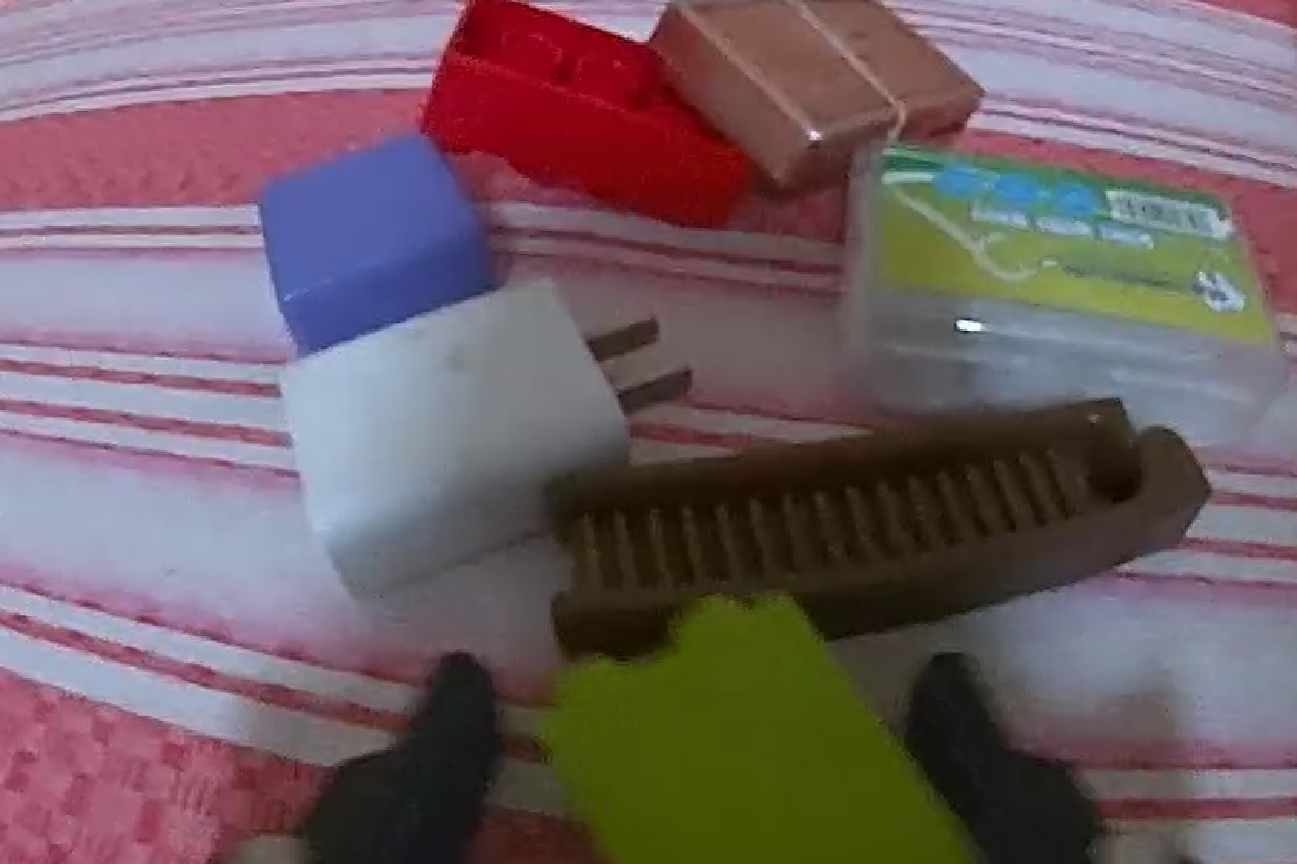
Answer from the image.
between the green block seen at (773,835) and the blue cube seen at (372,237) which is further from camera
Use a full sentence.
Between the green block seen at (773,835) and the blue cube seen at (372,237), the greater distance from the camera belongs to the blue cube.
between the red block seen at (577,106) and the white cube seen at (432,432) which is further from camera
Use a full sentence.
Between the red block seen at (577,106) and the white cube seen at (432,432), the greater distance from the camera belongs to the red block.
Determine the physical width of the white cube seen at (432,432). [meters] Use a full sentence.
The physical width of the white cube seen at (432,432) comes out to 0.047 meters.
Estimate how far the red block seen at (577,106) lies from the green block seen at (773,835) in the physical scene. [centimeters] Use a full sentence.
Going straight from the green block seen at (773,835) to the red block seen at (577,106) covers 12.9 centimeters.
